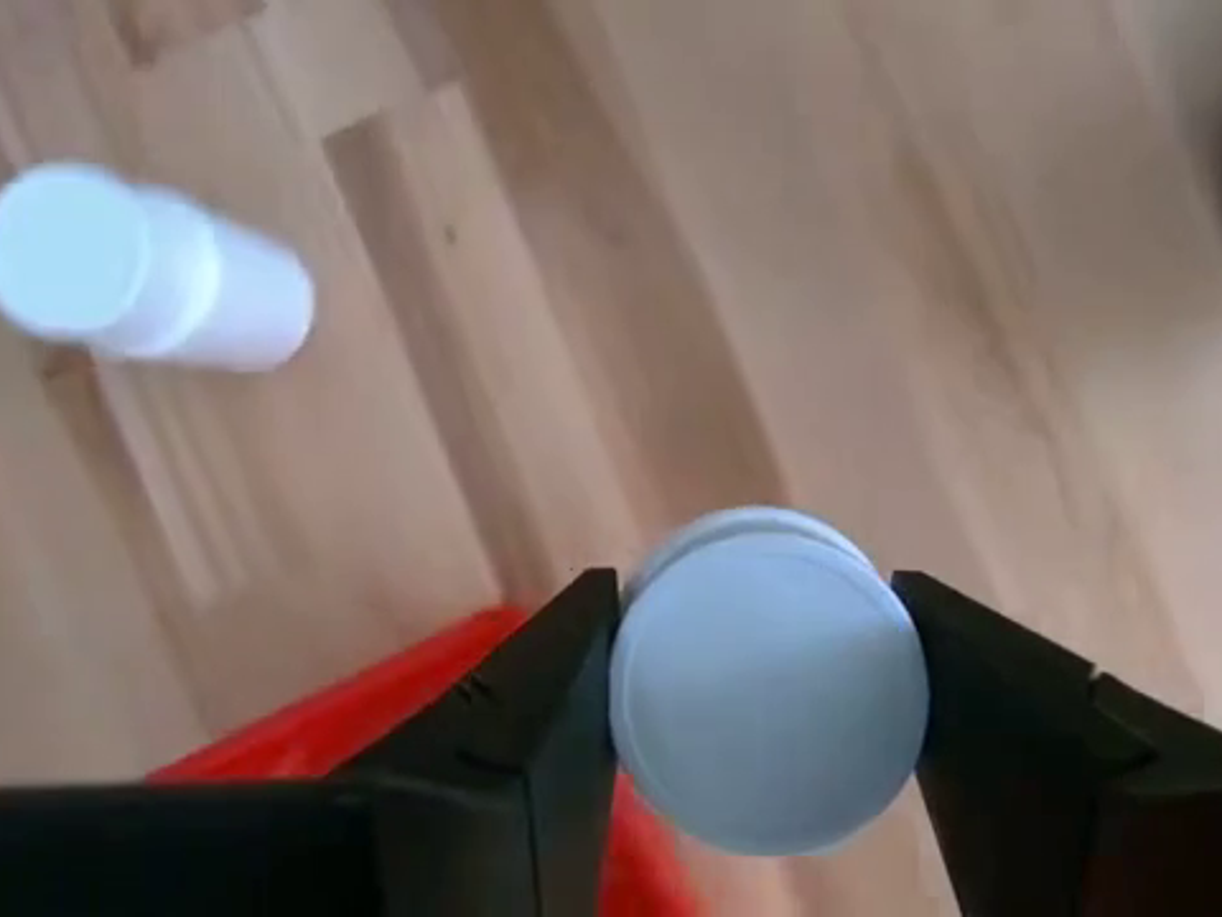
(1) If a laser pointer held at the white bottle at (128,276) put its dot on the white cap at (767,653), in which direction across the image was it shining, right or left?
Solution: right
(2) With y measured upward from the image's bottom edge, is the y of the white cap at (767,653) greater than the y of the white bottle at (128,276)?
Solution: no
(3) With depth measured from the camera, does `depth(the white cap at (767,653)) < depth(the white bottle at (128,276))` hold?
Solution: yes
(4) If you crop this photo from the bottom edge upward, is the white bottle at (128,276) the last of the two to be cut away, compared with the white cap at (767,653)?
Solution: yes
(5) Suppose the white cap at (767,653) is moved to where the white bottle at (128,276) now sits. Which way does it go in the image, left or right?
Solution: left
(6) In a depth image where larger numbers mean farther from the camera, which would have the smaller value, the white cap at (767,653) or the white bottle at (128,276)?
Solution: the white cap
